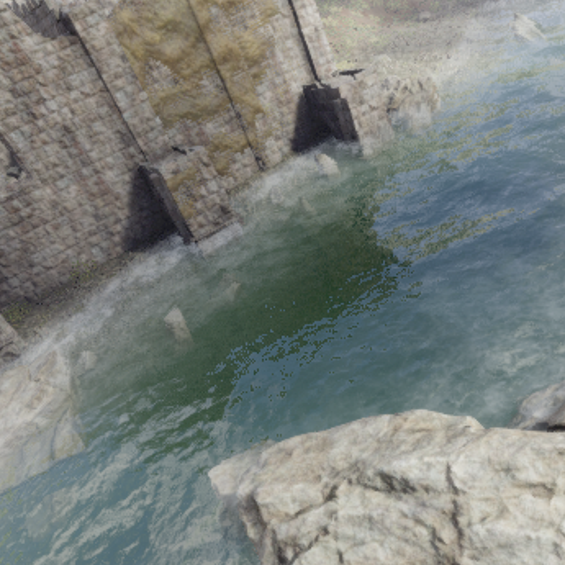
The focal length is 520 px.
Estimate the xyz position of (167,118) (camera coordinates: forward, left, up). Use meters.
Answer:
(25.26, 4.64, 6.81)

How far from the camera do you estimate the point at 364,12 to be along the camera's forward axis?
39713 millimetres

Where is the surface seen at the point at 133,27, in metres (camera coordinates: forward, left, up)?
(23.96, 5.55, 9.82)

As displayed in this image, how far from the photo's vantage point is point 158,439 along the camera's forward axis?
15781 millimetres

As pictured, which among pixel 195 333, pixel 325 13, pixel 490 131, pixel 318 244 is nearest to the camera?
pixel 195 333

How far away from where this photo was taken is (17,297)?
929 inches

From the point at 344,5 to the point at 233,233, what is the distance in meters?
23.7

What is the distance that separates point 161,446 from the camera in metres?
15.5

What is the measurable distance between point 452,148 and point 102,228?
51.9 feet

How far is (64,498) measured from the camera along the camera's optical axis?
14805 millimetres

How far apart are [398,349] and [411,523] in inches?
331

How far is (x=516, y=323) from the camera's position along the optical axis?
44.9 ft

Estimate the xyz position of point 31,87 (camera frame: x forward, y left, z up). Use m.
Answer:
(22.79, 8.97, 6.93)

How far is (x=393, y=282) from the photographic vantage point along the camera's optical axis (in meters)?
18.0

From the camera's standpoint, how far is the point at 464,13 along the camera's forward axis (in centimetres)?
3901

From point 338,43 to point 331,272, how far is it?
2117cm

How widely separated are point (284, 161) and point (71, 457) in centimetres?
1747

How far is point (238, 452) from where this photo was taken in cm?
1228

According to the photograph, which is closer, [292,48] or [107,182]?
[107,182]

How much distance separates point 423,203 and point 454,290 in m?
6.20

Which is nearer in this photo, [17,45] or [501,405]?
[501,405]

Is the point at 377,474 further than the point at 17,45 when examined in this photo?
No

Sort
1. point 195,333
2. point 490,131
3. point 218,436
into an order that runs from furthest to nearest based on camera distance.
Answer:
point 490,131 > point 195,333 > point 218,436
